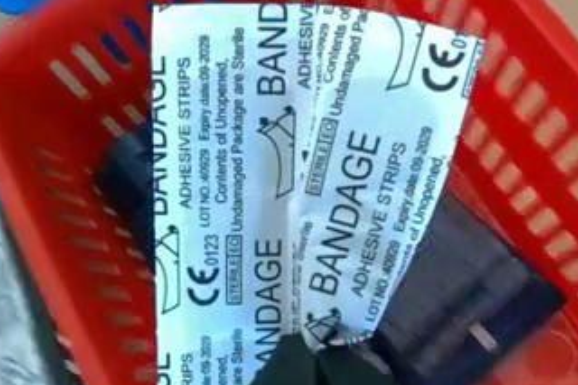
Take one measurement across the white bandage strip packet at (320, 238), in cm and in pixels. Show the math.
Physical size ~ 4.6 cm
Edge pixels: (154, 238), (423, 238)
Size in the image = 423 - 154 = 269 px
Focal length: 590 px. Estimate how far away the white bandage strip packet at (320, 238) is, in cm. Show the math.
Distance = focal length * physical size / size in the image = 590 * 4.6 / 269 = 10.1 cm
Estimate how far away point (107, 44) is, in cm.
14.5
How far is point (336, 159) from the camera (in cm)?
9.7
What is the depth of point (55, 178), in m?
0.143
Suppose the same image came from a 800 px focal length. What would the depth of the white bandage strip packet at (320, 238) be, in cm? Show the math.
Distance = focal length * physical size / size in the image = 800 * 4.6 / 269 = 13.7 cm
